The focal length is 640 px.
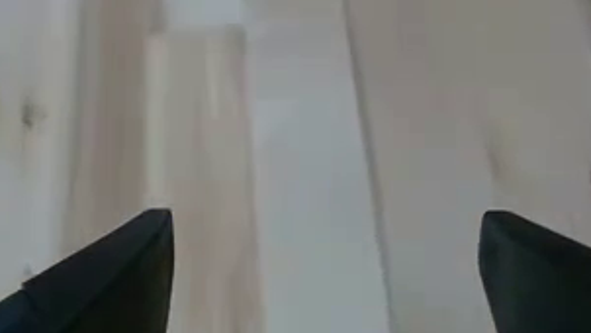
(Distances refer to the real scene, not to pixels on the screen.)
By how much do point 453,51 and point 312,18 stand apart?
6.2 centimetres

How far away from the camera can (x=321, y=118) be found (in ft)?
0.835

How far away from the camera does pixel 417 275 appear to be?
0.740ft

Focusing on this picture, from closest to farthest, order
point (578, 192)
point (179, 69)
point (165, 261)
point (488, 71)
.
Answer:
point (165, 261)
point (578, 192)
point (488, 71)
point (179, 69)

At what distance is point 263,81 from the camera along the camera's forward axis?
0.266 metres

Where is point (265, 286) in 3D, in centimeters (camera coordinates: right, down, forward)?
(-1.1, 4.4, 23.4)

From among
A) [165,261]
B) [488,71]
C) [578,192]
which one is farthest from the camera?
[488,71]

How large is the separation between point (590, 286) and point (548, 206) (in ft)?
0.512

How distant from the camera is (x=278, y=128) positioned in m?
0.256

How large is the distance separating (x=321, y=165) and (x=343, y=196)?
0.051 ft

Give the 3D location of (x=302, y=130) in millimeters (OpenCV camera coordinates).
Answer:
(3, -15, 254)

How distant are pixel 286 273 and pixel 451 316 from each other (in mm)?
59

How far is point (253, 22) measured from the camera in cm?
27.8

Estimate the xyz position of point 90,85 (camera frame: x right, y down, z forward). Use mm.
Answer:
(-93, -37, 282)

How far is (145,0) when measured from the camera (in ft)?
0.966

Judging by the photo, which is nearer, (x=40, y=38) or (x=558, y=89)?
(x=558, y=89)

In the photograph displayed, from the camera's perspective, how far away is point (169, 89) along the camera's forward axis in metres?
0.273

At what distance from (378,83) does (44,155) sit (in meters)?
0.147

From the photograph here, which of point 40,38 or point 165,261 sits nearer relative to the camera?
point 165,261

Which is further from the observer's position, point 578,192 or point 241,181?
point 241,181

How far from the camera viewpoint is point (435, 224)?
0.758ft

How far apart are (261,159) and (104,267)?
17.3 cm

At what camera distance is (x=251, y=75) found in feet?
0.879
